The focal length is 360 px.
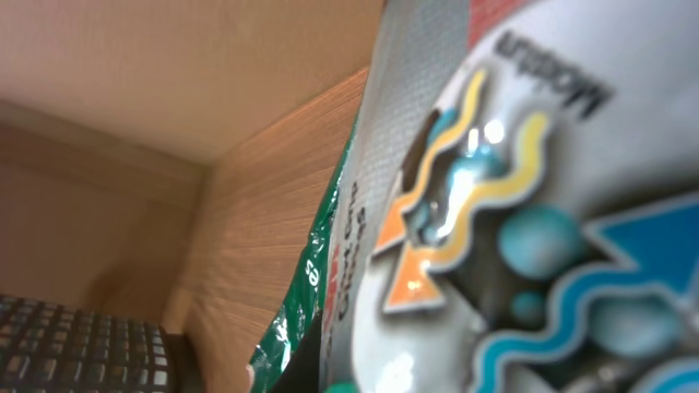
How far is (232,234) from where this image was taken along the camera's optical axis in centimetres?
51.9

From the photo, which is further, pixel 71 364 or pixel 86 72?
pixel 86 72

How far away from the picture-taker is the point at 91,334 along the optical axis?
45.2cm

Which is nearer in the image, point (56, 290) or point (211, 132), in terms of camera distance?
point (211, 132)

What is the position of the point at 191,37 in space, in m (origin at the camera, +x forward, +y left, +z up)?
(0.338, 0.148, 0.152)

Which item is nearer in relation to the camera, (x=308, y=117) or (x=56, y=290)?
(x=308, y=117)

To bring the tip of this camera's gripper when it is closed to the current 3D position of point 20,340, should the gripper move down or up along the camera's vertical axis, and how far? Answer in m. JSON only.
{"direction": "down", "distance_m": 0.124}

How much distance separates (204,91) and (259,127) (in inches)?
3.87

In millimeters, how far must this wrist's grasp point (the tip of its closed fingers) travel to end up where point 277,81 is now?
340

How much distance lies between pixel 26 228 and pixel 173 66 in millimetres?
530

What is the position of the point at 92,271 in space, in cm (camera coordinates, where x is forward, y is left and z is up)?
(71.1, 51.4, -15.3)

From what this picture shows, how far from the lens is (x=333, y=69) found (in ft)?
1.129

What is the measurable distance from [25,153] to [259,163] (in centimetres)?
50.5

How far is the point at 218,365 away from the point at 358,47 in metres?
0.385

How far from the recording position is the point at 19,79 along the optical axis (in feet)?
1.722

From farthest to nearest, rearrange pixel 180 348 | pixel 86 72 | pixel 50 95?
1. pixel 50 95
2. pixel 180 348
3. pixel 86 72

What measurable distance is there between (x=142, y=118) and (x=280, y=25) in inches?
15.99

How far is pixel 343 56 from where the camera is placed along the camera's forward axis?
32.0 cm

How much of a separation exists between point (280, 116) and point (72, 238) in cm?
54.3

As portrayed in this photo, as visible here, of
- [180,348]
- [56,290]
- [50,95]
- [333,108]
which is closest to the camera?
[333,108]

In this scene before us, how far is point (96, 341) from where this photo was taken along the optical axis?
0.440 m

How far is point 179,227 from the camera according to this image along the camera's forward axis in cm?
79.6

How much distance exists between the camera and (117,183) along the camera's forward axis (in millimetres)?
738

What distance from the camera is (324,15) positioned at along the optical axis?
27.5 centimetres

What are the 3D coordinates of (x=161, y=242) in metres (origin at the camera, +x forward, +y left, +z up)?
(0.777, 0.408, -0.104)

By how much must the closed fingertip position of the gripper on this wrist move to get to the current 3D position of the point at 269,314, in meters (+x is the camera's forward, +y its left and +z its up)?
(0.256, 0.076, -0.084)
